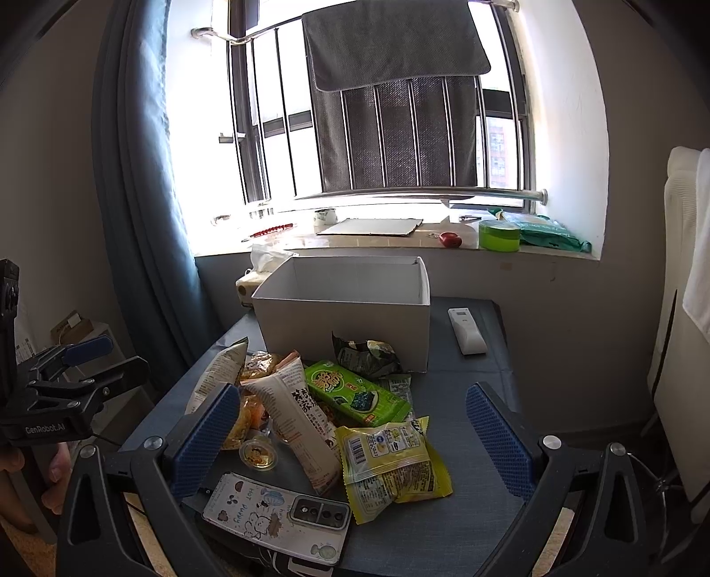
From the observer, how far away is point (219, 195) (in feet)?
3.093

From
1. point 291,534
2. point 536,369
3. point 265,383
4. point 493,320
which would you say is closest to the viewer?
point 291,534

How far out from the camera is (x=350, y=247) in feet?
2.109

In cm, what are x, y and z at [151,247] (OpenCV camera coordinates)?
(-56.8, -17.0, 61.9)

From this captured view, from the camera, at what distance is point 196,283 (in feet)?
2.470

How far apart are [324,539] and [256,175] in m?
1.301

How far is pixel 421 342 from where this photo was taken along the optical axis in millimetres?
387

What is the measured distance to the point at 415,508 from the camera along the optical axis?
22.2cm

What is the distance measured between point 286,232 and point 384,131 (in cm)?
51.9

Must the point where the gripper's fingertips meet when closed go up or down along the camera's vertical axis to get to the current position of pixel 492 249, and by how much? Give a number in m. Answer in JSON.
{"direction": "up", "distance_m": 0.163}

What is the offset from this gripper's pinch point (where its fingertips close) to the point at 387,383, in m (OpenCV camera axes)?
(0.052, 0.072, 0.246)

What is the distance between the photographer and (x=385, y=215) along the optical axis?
36.11 inches

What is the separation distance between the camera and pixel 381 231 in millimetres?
724

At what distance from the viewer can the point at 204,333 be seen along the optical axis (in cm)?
79.2

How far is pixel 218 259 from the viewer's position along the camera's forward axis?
75.6 centimetres

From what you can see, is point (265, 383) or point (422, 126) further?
point (422, 126)

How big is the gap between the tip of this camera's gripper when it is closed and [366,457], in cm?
14.8

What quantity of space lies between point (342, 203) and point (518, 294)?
2.434ft

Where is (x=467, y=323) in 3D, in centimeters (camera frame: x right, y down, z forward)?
(21.7, 3.2, 47.5)

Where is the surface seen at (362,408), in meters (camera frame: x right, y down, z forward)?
(0.014, 0.118, 0.303)

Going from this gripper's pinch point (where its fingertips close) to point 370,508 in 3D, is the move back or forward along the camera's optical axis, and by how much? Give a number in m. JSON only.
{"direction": "forward", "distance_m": 0.075}

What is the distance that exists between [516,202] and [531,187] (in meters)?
0.102

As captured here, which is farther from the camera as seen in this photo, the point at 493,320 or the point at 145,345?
the point at 145,345

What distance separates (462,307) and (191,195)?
35.33 inches

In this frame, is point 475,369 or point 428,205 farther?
point 428,205

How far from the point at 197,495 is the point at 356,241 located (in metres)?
0.629

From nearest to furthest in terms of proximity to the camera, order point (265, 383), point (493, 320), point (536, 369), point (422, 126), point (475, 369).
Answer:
point (265, 383) < point (475, 369) < point (493, 320) < point (536, 369) < point (422, 126)
